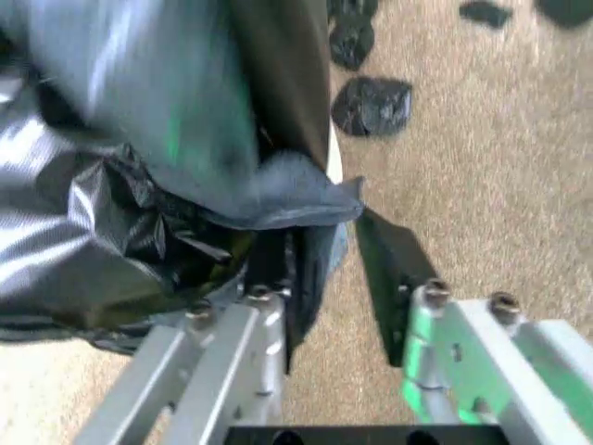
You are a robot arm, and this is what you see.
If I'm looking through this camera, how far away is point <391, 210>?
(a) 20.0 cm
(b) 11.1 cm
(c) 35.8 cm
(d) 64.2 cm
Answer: c
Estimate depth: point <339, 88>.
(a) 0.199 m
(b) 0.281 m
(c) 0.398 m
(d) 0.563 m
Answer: c
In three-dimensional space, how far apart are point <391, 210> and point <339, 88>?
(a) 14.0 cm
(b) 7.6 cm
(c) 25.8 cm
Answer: a
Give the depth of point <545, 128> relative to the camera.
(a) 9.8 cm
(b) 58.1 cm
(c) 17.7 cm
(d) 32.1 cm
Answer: d
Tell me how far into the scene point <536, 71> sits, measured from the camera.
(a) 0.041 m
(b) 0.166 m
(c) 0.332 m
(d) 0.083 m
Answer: c
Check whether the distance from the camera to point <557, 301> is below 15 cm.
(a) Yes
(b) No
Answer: b
